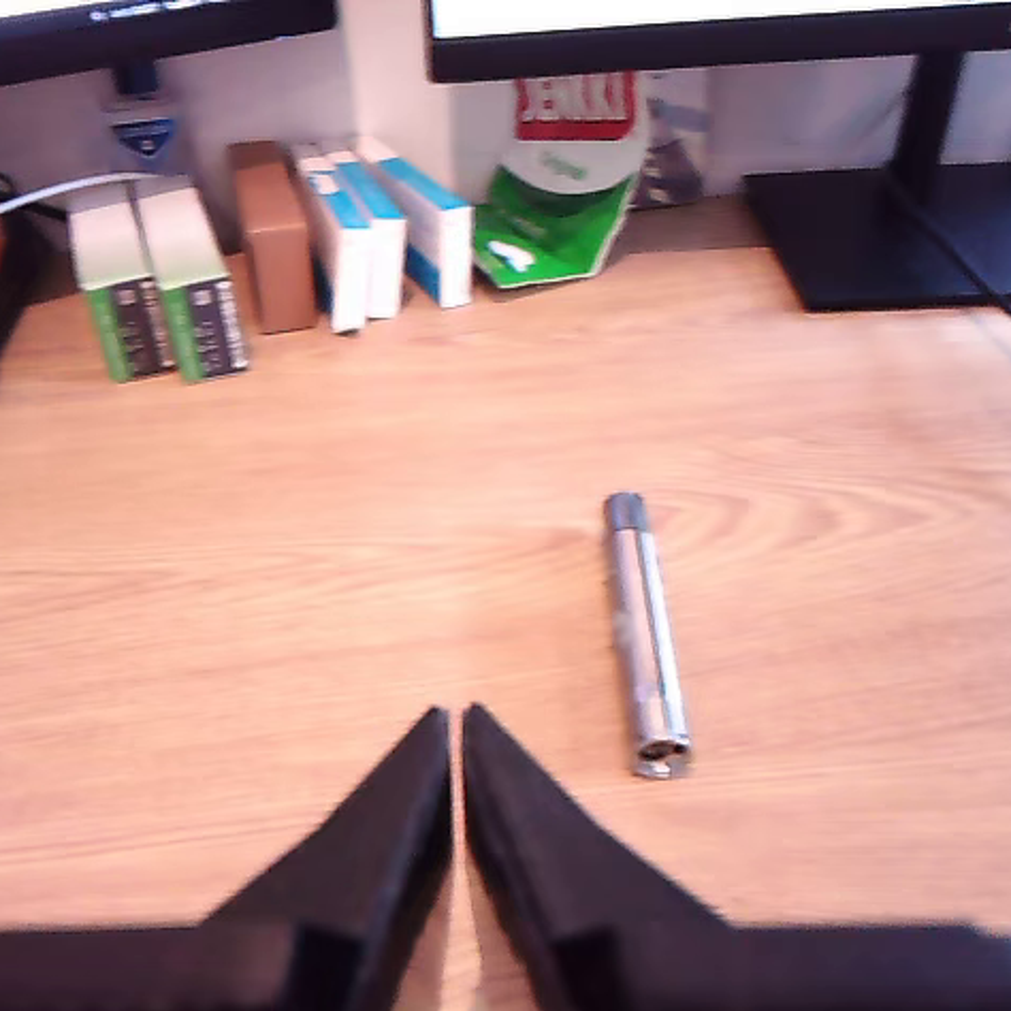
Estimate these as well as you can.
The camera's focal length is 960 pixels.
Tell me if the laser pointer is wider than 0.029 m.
no
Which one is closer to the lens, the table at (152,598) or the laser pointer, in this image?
The laser pointer is the nearer one.
